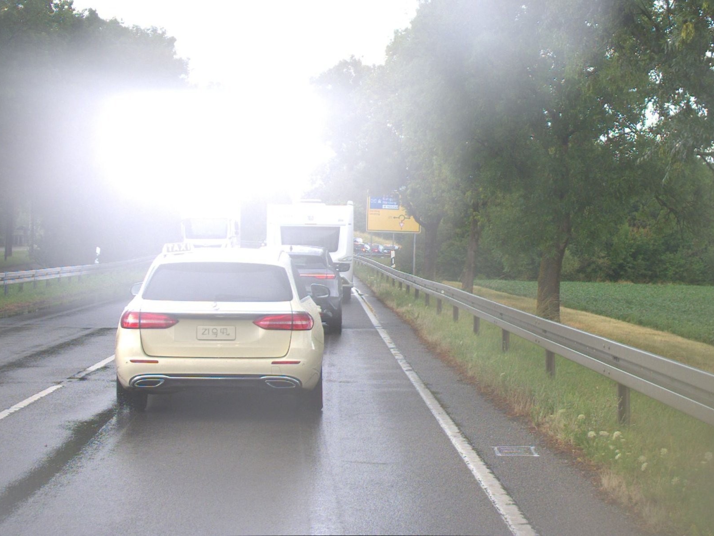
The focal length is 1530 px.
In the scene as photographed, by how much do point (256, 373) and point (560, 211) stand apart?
73.4 feet

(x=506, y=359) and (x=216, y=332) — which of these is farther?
(x=506, y=359)

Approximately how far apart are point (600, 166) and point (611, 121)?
1031 millimetres

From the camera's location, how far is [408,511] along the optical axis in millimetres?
8794

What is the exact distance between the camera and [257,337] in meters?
12.6

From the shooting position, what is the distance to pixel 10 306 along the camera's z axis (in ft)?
108

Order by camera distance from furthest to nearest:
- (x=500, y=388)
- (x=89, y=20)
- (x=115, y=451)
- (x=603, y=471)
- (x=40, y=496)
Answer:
(x=89, y=20) → (x=500, y=388) → (x=115, y=451) → (x=603, y=471) → (x=40, y=496)

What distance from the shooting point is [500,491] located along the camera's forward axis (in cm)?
940

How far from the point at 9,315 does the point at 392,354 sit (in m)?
15.5

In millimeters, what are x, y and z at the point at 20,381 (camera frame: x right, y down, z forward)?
(-3526, 1182, 15992)

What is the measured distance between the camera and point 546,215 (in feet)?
112

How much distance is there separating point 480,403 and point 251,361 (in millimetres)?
3037

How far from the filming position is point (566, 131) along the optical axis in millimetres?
33656

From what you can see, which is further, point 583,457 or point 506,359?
point 506,359

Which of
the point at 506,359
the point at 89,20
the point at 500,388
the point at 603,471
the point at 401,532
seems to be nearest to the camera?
the point at 401,532

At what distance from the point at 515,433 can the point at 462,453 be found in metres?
1.32

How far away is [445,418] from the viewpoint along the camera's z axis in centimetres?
1319

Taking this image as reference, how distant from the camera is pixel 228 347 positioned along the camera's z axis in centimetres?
1265

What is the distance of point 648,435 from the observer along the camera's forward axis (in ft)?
38.4

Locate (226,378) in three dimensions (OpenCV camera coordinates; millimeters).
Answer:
(-1079, 902, 12609)

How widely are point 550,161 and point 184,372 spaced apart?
851 inches

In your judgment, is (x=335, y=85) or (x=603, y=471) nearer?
(x=603, y=471)

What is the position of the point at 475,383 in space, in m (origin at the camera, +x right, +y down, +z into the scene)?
(1.30, 1.25, 16.73)
